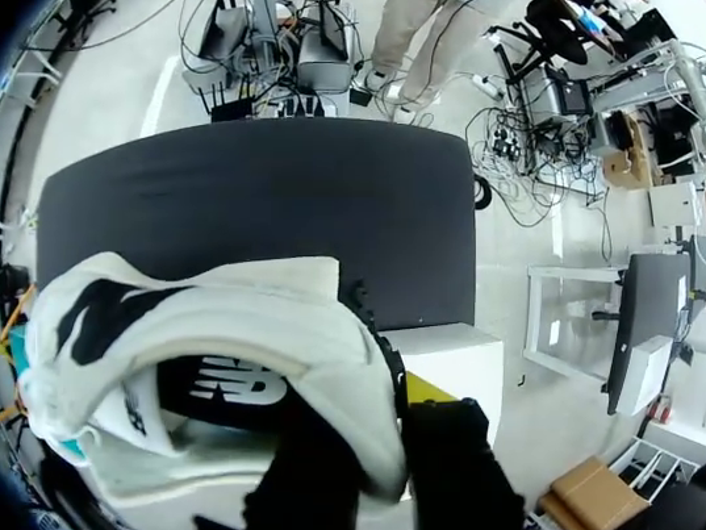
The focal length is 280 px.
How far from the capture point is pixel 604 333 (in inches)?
59.13

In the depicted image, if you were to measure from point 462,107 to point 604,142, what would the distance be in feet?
3.485

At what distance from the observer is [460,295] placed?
51.1 cm

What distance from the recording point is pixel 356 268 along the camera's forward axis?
1.592ft

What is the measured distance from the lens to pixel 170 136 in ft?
1.425

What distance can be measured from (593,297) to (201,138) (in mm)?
2341

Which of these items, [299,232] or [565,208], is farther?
[565,208]

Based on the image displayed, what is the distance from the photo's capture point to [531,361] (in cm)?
141.8

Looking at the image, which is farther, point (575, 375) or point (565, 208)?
point (565, 208)

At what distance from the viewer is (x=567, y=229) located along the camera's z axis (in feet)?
4.677

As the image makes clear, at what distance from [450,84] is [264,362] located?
5.714ft

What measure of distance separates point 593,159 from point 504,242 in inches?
44.18

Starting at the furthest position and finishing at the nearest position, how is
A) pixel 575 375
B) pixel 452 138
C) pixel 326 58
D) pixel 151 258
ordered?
pixel 575 375, pixel 326 58, pixel 452 138, pixel 151 258

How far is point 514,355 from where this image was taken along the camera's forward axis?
1.397 m

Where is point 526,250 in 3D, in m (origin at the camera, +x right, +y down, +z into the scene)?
(1.004, -0.093, 1.386)

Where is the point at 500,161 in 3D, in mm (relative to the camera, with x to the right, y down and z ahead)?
(819, -603, 1335)

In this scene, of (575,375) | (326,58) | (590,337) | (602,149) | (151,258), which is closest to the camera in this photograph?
(151,258)

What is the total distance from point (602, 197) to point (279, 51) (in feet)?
7.886

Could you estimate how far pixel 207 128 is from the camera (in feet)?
1.460

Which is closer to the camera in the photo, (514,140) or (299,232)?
(299,232)

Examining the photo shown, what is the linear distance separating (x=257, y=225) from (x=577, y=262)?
196.7 centimetres

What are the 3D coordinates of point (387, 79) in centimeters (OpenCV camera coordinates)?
(15.3, -98.5, 122.4)

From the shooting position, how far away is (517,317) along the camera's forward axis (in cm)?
138.9
